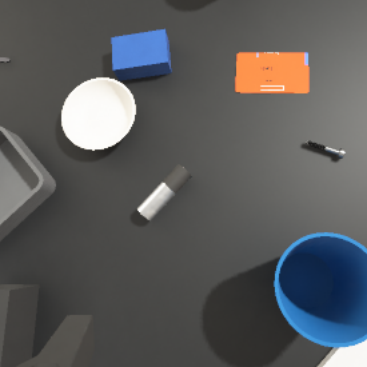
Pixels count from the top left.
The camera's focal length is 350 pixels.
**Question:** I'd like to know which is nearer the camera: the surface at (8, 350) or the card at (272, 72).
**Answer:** the surface at (8, 350)

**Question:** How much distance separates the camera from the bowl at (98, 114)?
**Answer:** 44 centimetres

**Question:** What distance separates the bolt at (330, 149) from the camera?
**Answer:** 39 centimetres

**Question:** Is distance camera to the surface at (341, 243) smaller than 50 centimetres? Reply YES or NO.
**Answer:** YES

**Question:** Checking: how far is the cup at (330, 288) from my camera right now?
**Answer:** 37 centimetres

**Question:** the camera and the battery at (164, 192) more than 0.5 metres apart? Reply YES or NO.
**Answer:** NO

